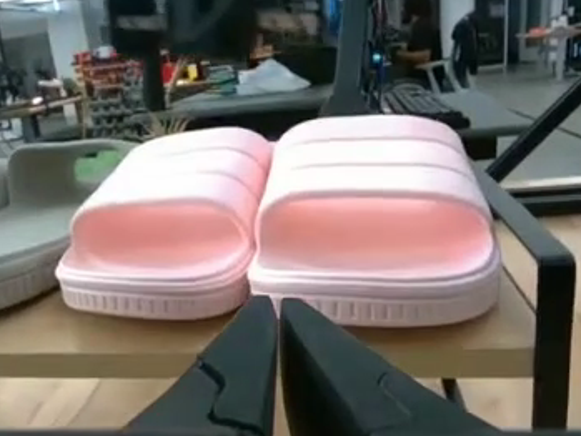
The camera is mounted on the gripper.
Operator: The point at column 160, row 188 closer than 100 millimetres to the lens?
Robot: no
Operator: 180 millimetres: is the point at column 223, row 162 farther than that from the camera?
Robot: yes
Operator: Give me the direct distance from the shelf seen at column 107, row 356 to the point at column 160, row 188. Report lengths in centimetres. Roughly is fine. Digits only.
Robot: 8
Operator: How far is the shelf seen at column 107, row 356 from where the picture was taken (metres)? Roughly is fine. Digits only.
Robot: 0.22
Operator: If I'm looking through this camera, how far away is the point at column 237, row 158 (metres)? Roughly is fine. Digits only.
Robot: 0.29
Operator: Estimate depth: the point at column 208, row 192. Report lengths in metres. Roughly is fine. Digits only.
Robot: 0.25
